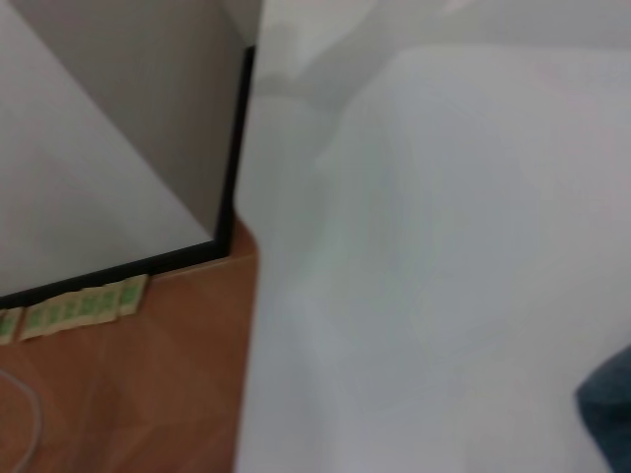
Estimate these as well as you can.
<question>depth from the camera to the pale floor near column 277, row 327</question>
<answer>There isn't a pale floor in this view.</answer>
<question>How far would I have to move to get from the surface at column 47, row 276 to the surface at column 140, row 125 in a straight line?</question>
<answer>561mm</answer>
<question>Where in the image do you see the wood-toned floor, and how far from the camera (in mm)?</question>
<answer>column 129, row 393, 1304mm</answer>
